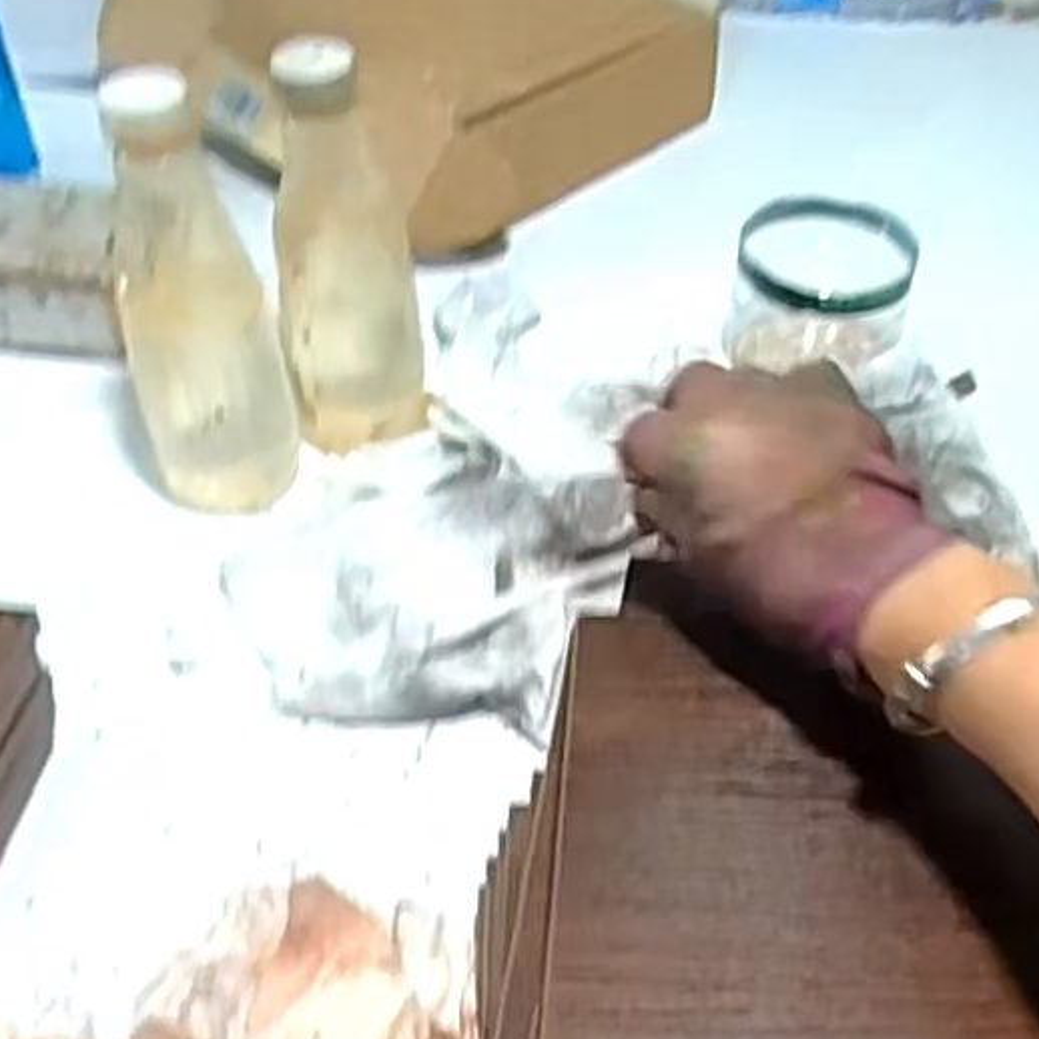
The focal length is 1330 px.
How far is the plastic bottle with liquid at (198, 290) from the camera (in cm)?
65.1
